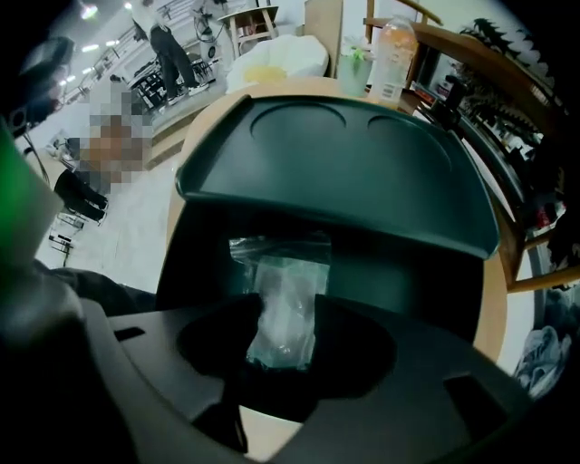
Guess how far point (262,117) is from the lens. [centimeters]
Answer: 12.5cm
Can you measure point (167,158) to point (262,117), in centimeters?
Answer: 176.8cm
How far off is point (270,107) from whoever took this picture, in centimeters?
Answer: 12.8cm
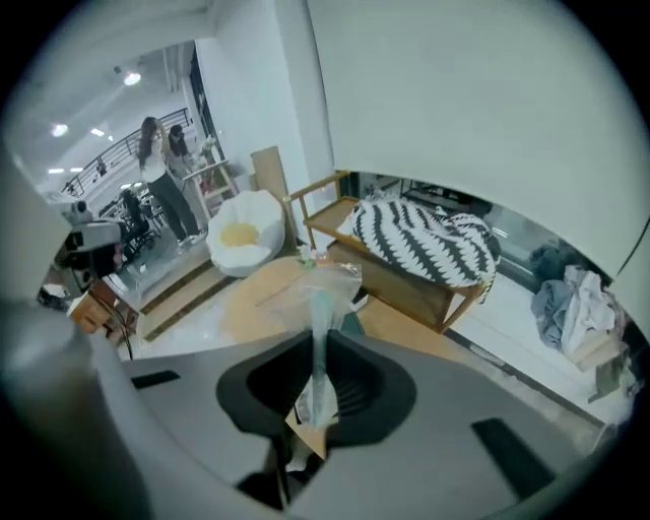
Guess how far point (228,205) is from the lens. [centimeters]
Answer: 151.8cm
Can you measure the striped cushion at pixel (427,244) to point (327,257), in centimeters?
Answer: 31.4cm
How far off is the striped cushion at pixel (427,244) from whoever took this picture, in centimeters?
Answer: 32.5cm
